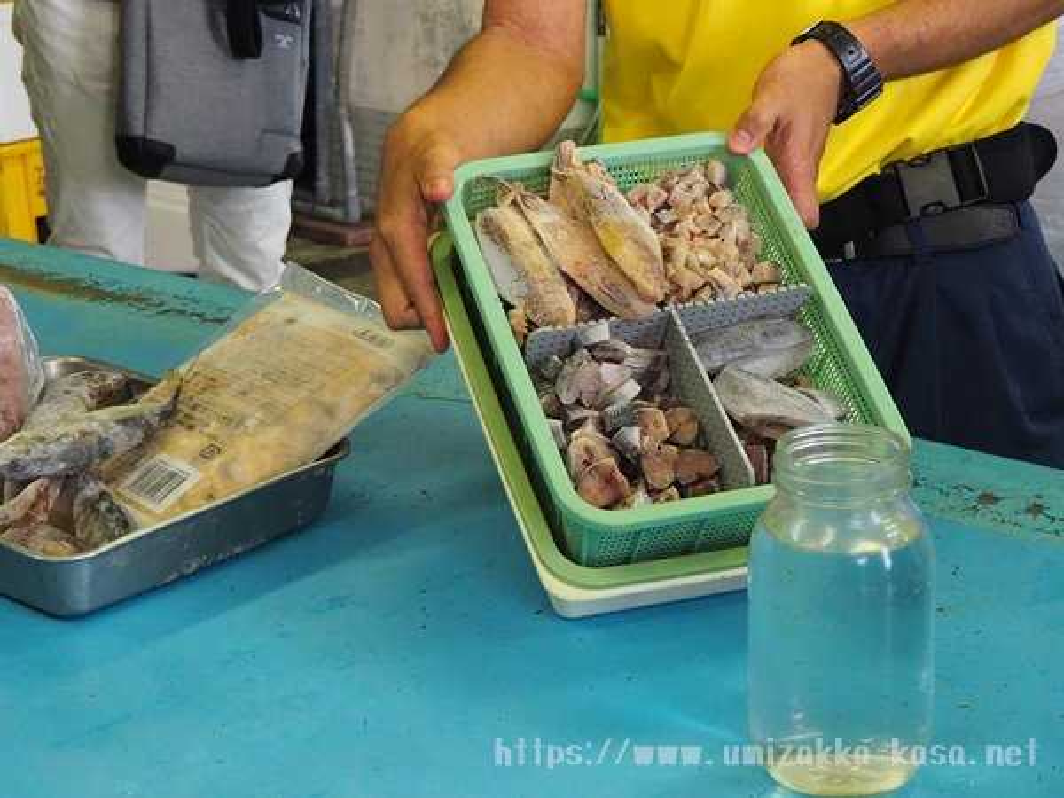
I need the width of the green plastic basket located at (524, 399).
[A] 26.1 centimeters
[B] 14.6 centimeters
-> [A]
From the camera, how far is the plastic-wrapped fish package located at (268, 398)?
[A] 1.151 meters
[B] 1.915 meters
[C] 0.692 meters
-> [B]
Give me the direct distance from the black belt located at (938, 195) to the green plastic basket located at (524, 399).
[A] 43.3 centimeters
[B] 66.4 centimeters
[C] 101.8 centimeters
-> [B]
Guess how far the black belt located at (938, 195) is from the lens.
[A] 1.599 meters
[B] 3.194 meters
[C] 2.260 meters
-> [C]
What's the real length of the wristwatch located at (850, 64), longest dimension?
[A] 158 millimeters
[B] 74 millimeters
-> [B]
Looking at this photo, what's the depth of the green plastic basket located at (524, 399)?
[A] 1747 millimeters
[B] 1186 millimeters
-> [A]
